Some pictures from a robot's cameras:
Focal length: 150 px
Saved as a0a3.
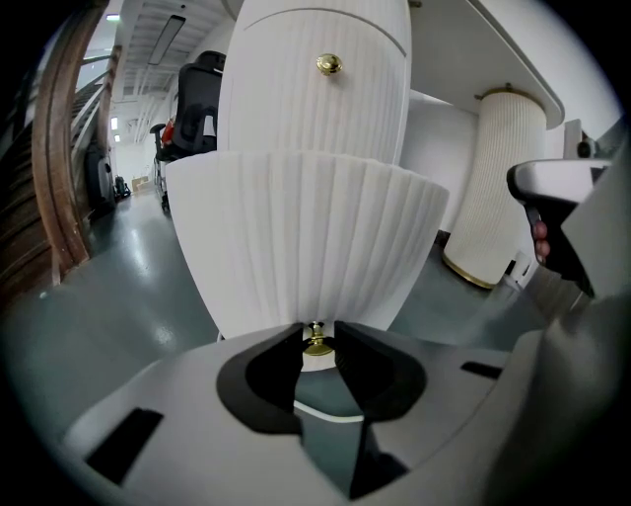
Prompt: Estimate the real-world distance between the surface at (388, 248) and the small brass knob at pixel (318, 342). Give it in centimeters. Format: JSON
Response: {"value_cm": 8.4}

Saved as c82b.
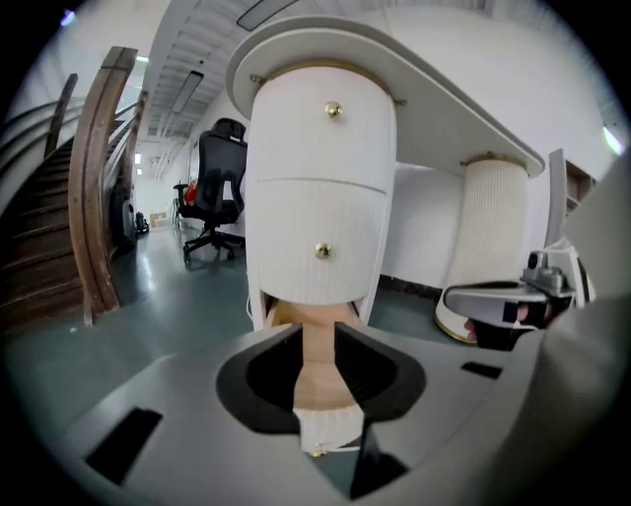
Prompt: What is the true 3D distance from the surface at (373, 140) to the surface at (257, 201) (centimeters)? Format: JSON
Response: {"value_cm": 23.6}

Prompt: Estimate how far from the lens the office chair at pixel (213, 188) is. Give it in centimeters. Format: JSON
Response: {"value_cm": 101.5}

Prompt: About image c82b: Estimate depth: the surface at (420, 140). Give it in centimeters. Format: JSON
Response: {"value_cm": 38.3}

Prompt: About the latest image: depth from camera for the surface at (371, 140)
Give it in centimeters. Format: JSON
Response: {"value_cm": 21.3}

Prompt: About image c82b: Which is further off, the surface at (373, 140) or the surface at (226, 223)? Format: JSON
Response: {"value": "surface at (226, 223)"}

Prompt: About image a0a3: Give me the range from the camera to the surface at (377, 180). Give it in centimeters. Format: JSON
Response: {"value_cm": 7.0}

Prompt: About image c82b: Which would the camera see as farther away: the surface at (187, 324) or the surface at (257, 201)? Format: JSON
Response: {"value": "surface at (187, 324)"}

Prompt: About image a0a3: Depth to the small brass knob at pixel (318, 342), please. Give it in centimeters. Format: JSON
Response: {"value_cm": 10.0}

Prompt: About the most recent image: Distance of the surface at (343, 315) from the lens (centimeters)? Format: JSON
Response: {"value_cm": 40.3}

